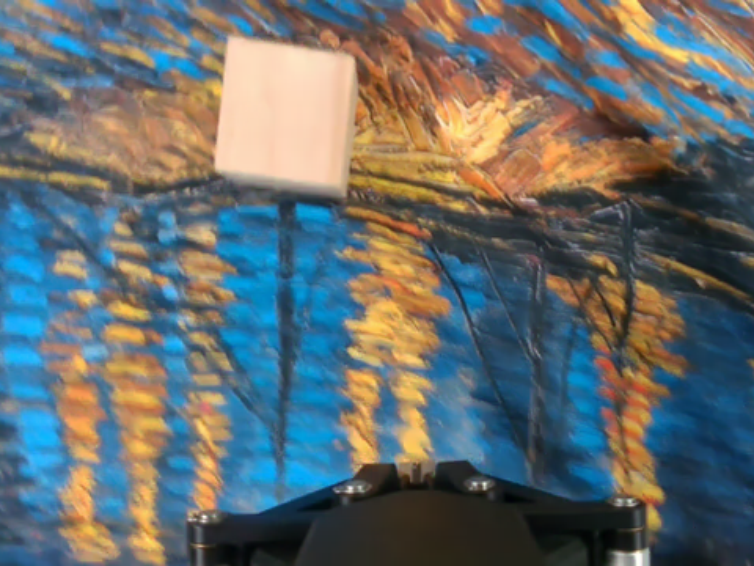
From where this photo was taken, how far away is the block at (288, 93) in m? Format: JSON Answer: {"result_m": 0.332}
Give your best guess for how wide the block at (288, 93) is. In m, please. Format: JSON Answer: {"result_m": 0.062}
